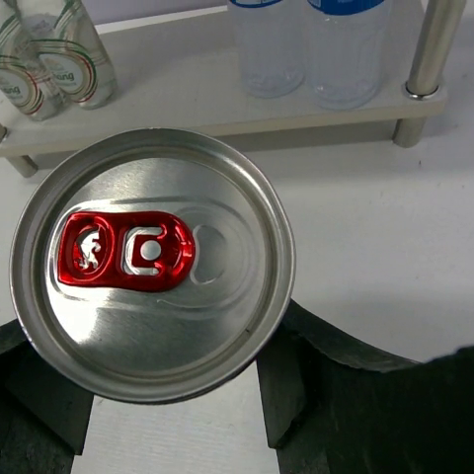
what is distance of the silver can at pixel (152, 252) to the camera
A rough figure will do.
3 inches.
Width across the silver can at pixel (152, 252), please. A rough figure will do.
2 inches.
Could you work out the distance between the metal leg at pixel (444, 14) and the silver can at pixel (152, 252)? A rough figure will do.
13 inches.
